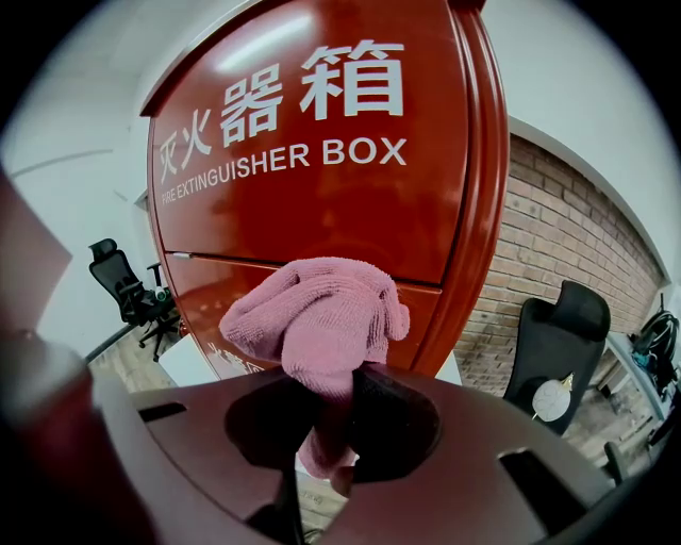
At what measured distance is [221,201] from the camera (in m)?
0.09

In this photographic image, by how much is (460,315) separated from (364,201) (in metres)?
0.08

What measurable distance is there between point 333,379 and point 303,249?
6.7cm

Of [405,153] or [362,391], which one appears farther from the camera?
[362,391]

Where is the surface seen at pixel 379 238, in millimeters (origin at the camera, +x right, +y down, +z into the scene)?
(22, -21, 85)

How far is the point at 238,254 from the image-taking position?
0.328ft

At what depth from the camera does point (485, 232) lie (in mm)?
56

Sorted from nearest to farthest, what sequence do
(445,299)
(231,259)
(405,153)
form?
(405,153), (445,299), (231,259)

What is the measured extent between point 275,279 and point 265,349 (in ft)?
0.13

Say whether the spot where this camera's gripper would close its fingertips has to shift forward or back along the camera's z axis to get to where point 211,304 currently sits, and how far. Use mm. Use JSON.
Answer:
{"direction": "forward", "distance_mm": 31}

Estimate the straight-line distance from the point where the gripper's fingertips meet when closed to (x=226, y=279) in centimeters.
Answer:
10.4

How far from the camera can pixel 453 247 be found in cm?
6.4

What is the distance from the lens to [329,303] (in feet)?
0.25

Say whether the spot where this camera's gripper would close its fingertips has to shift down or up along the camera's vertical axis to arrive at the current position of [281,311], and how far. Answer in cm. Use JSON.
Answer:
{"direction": "up", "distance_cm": 3.6}

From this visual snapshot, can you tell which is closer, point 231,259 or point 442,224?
point 442,224

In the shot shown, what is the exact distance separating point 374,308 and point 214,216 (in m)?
0.12

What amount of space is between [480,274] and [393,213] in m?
0.05

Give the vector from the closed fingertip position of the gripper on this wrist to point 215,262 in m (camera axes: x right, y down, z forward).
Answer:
(-0.097, -0.066, 0.010)

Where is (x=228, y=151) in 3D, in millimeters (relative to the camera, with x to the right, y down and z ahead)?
(-66, -75, 70)

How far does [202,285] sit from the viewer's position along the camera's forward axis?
0.13 m

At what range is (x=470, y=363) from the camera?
63.9 centimetres

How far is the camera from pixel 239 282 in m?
0.12

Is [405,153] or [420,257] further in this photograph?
[420,257]

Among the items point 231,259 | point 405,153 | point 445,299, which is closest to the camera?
point 405,153

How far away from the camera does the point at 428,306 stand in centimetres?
7.8

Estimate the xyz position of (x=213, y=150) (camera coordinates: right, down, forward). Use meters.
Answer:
(-0.079, -0.081, 0.071)

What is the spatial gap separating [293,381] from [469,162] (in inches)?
4.87
